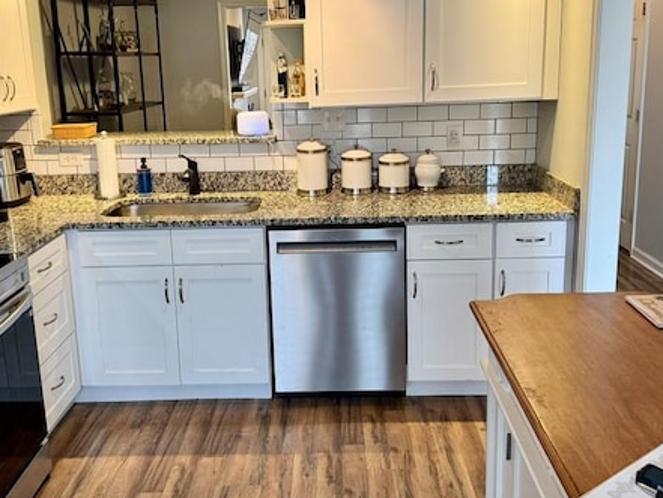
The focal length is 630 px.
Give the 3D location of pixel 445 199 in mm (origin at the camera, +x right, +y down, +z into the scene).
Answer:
(548, -242, 3069)

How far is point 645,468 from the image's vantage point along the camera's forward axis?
1044mm

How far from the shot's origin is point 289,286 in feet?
9.48

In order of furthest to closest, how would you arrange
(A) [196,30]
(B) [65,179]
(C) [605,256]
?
1. (A) [196,30]
2. (B) [65,179]
3. (C) [605,256]

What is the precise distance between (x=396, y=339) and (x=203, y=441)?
963 millimetres

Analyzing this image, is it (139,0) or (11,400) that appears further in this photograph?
(139,0)

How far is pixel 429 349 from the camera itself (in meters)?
2.99

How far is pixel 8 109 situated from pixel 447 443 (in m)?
2.52

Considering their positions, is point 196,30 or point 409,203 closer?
point 409,203

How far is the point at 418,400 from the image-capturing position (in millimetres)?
3084

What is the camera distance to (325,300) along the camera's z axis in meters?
2.90

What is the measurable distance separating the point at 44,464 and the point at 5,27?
78.1 inches

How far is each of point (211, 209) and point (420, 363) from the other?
4.27ft

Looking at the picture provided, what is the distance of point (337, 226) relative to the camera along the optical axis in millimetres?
2815

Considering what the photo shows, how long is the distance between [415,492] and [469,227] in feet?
3.64

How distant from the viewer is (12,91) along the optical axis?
9.81ft

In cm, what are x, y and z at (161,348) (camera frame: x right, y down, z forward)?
(-80, 46, 299)

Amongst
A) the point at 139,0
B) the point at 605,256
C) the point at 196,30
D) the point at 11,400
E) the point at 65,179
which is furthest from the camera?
the point at 196,30

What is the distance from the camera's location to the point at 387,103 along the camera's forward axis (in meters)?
3.03

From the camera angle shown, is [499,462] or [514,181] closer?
[499,462]

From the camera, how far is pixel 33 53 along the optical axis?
320cm

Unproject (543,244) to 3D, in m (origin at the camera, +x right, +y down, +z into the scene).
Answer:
(0.94, -0.02, 2.87)

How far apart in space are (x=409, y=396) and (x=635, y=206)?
9.14 feet
